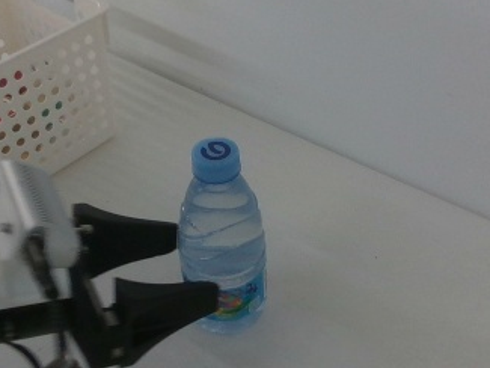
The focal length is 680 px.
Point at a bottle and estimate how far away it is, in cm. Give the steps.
Position in the image: (222, 230)
Opposite edges: (178, 237), (262, 234)
Size in the image = √((262 − 178)² + (237 − 234)²) = 84 px
Real size ≈ 6.0 cm
Distance from the camera = focal length × real size / size in the image = 680 × 6.0 / 84 = 48.6 cm
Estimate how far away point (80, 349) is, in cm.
37.7
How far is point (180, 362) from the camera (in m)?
0.524
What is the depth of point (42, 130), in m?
0.635
